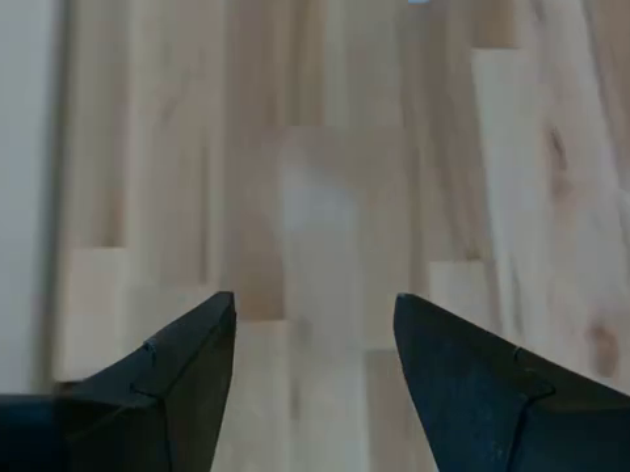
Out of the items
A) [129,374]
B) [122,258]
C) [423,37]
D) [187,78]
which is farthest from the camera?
[423,37]

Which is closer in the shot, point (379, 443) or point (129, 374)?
point (129, 374)

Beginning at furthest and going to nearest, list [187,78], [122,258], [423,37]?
[423,37] > [187,78] > [122,258]

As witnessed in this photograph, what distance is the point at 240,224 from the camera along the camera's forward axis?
0.803 ft

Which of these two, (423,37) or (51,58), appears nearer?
(51,58)

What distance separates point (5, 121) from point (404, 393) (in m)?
0.28

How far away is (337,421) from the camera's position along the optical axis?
23.6 cm

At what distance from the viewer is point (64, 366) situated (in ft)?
0.71

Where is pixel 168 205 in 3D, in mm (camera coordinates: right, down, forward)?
(-84, -18, 240)

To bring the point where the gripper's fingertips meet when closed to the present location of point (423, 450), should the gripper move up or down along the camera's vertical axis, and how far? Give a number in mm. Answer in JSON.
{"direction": "down", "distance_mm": 101}

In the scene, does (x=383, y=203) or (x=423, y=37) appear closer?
(x=383, y=203)

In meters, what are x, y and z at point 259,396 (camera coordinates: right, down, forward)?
(-0.031, 0.088, 0.231)

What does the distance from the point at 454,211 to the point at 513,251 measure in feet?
0.14

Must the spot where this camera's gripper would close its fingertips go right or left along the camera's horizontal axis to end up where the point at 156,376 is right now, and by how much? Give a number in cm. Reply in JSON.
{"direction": "left", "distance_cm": 2.6}

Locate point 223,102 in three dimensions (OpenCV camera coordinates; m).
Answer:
(-0.056, -0.081, 0.255)

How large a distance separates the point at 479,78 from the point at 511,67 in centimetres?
2.4

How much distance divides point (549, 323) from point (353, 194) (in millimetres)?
142

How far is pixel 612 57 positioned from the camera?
30.4 cm

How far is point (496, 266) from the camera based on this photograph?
266 mm

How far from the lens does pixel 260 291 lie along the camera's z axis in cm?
24.1

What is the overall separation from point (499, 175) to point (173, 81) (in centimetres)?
21.0

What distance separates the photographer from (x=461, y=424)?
7.7cm

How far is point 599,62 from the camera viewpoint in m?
0.30

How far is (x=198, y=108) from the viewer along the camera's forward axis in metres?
0.25

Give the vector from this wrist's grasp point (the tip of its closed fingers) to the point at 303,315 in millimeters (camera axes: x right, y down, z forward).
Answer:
(-9, 25, 133)

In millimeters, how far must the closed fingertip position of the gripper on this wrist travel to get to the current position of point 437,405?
35

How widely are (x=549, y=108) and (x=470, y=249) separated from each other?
0.11 metres
